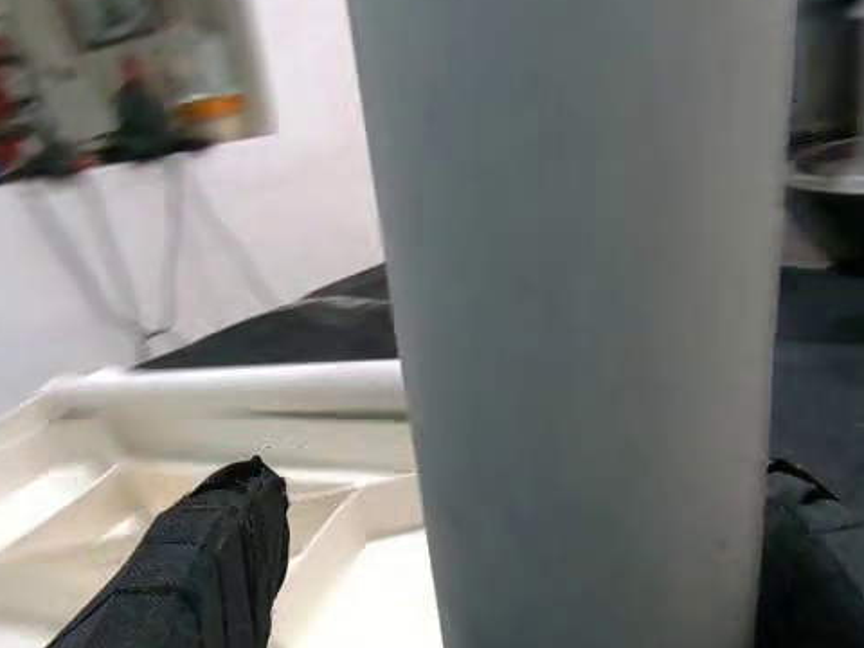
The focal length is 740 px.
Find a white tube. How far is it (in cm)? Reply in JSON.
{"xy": [576, 144], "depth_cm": 5.5}
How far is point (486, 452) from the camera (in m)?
0.068
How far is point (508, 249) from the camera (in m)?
0.059
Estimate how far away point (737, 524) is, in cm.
6.8
